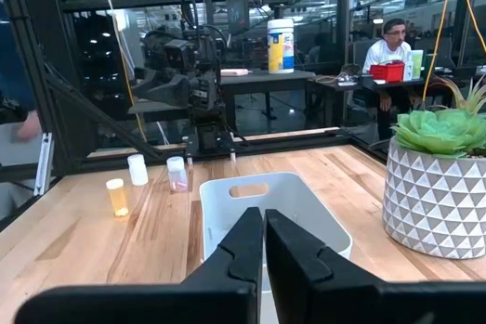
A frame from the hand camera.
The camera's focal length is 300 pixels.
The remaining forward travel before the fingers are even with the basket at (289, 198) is twelve inches.
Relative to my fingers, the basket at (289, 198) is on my right.
